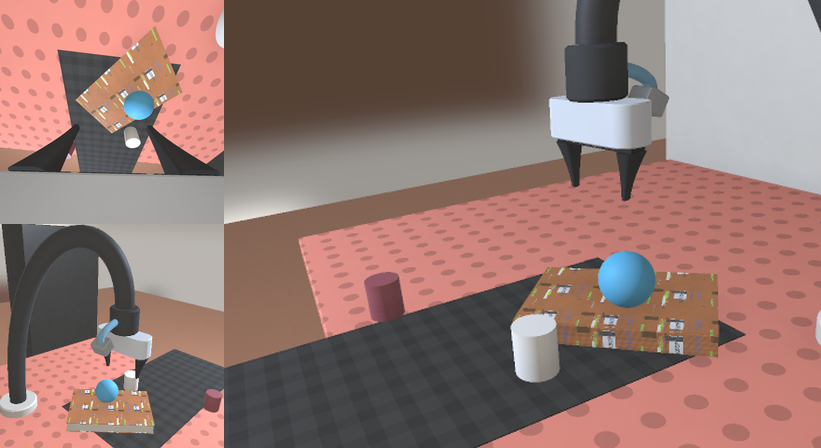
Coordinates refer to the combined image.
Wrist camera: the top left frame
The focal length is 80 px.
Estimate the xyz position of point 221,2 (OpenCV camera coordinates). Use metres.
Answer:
(0.171, -0.170, 0.131)

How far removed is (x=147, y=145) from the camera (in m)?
0.305

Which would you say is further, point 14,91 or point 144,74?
point 14,91

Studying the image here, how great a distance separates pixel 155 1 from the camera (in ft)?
0.434

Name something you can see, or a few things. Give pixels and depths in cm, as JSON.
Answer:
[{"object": "ball", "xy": [138, 105], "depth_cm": 13.9}, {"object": "book", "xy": [130, 77], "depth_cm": 16.7}, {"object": "cylinder", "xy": [131, 137], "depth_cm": 22.2}]

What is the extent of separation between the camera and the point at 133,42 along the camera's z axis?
15.8cm

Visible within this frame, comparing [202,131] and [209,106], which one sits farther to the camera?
[202,131]

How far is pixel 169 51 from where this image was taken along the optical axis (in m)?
0.163

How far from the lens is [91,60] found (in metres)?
0.174

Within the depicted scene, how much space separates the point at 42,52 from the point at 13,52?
0.191 ft

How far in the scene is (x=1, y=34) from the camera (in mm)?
157

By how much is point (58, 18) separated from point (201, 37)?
25.5cm

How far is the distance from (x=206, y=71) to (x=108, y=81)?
0.210m

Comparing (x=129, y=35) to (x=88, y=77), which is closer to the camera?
(x=129, y=35)

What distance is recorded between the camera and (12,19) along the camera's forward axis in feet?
0.480

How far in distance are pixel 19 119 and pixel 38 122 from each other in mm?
55

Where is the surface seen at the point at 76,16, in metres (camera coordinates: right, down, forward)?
(-0.059, -0.162, 0.142)

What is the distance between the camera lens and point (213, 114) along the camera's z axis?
23.2cm
